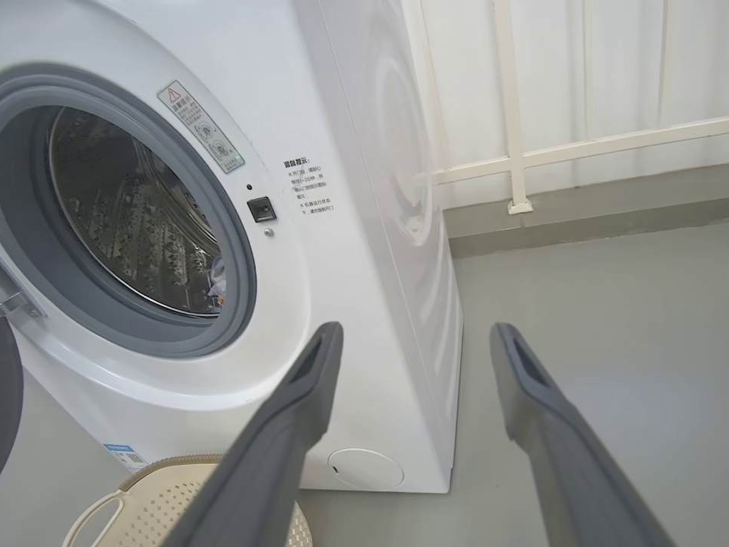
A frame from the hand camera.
Estimate the camera's range to the spot at pixel x=168, y=294. [cm] Leave out the unit.
62.2
Work out how much farther the spot at pixel x=717, y=161 lies from the camera than the spot at pixel x=208, y=263 does. [cm] Leave out the unit.
27.2
camera distance: the spot at pixel x=374, y=390 less than the spot at pixel x=440, y=267? (yes/no)
yes
Is the spot at pixel x=538, y=58 at a shallower depth than the spot at pixel x=474, y=499? (yes/no)
no
dist the spot at pixel x=717, y=161 to the spot at pixel x=440, y=267? [cm] Leave out the unit.
102.9
Distance of the spot at pixel x=538, y=58 relative to the spot at pixel x=168, y=294? [cm] Leave out the unit.
104.2
